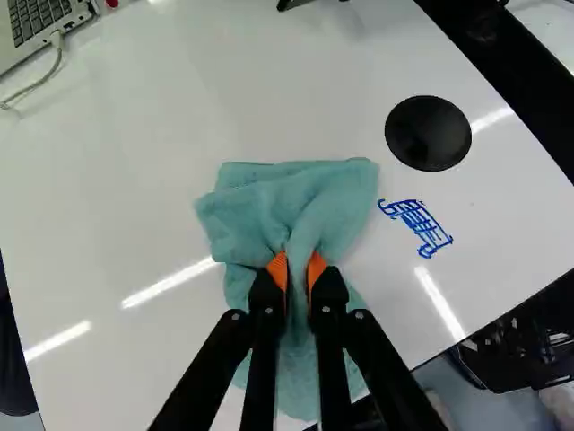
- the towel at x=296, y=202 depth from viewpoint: 19.2 cm
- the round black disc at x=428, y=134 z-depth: 22.5 cm
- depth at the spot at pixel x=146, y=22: 28.4 cm
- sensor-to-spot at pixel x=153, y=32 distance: 27.9 cm
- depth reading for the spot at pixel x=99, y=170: 24.3 cm
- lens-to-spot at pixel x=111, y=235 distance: 22.7 cm
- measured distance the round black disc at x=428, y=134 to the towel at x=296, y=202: 16.1 cm
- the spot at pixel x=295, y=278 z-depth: 13.8 cm
